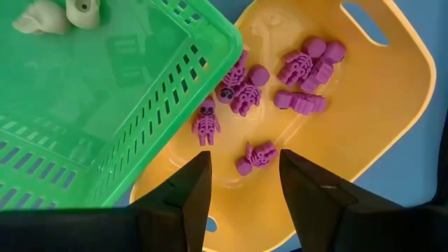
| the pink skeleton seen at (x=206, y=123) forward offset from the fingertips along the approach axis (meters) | 0.047 |
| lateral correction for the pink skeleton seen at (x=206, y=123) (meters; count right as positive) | -0.022 |
